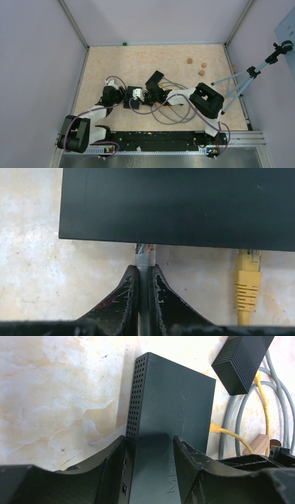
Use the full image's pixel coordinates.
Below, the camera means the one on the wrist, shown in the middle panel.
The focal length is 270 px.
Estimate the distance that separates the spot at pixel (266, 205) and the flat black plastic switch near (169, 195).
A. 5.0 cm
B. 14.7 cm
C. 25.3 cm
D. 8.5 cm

A

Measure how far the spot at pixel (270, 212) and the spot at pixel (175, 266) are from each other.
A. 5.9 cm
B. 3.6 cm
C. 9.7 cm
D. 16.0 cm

A

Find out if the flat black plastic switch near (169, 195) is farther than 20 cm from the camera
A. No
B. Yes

A

